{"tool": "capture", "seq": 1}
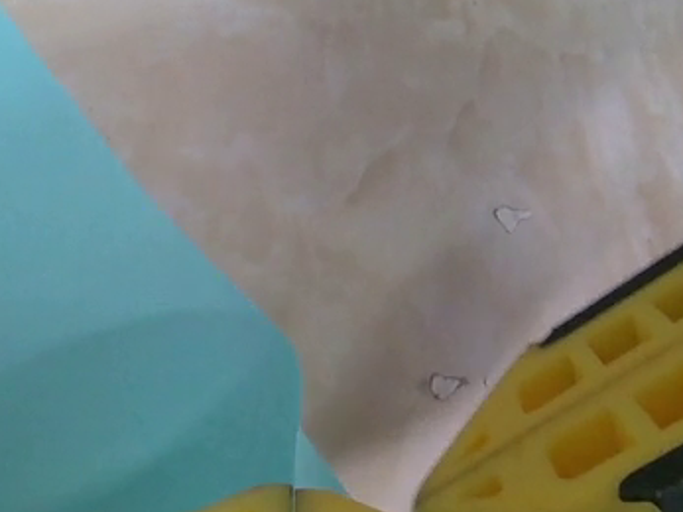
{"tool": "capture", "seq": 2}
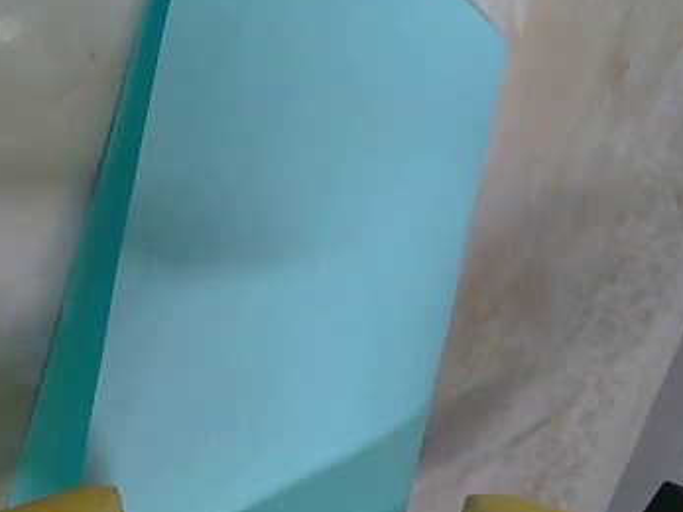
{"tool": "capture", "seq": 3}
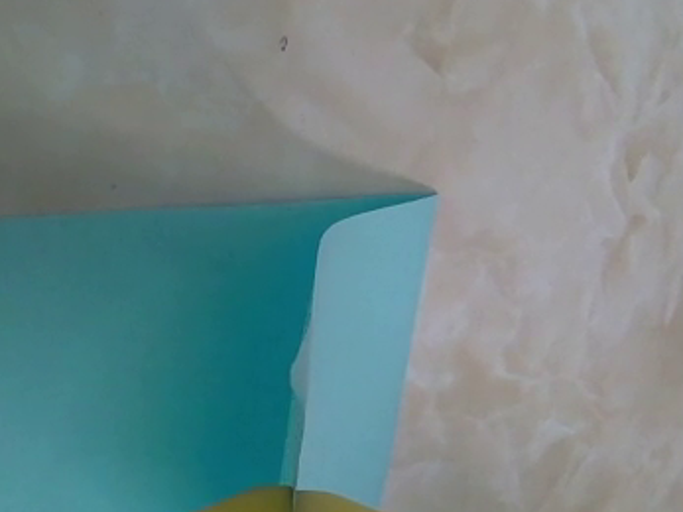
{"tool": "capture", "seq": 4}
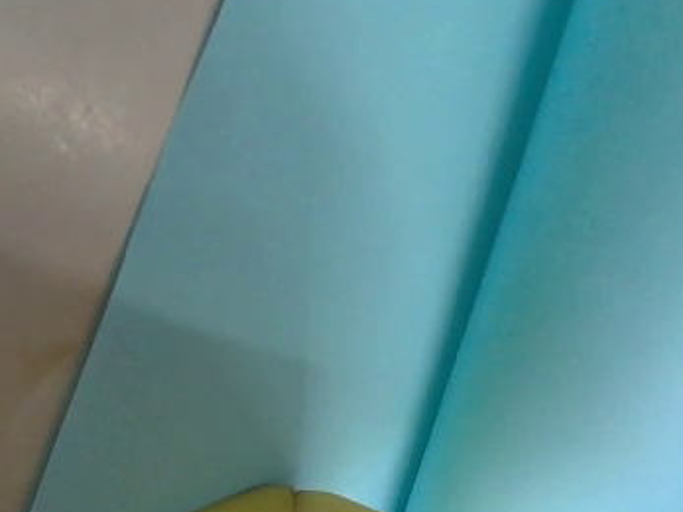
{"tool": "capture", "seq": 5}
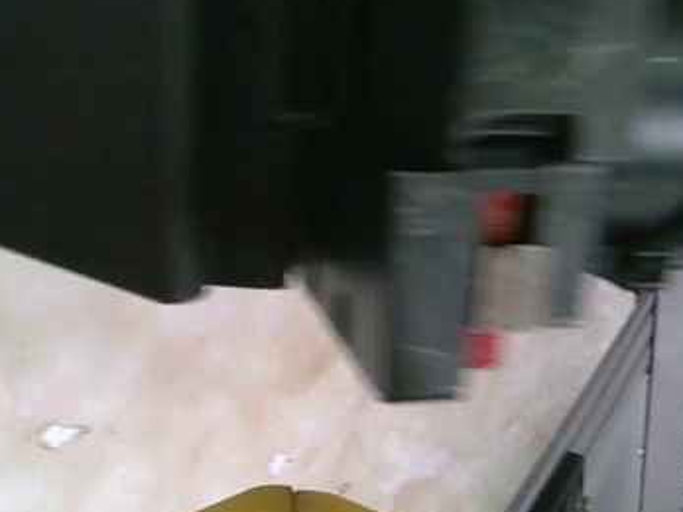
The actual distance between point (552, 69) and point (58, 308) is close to 4.4in.
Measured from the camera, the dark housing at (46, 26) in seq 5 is 3.1in away.
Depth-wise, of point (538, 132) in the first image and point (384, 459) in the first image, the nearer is point (384, 459) in the first image.
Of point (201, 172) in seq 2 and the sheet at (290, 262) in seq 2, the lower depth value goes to point (201, 172) in seq 2.
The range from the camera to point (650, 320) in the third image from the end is 9.8in.
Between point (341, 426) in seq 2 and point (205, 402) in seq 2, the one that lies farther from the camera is point (341, 426) in seq 2.
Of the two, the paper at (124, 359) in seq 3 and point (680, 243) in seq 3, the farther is point (680, 243) in seq 3.
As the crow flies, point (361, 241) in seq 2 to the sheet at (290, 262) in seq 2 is 0.9in.
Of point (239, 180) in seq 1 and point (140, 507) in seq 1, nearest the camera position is point (140, 507) in seq 1.
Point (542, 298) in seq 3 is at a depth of 8.0in.
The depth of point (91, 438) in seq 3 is 4.9in.
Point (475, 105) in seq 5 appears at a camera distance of 2.7in.
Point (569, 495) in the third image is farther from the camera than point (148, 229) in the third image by 5.4in.
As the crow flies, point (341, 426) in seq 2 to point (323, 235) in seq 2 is 1.9in.
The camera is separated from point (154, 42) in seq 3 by 4.3in.
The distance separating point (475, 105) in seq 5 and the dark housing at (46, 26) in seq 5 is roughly 1.8in.
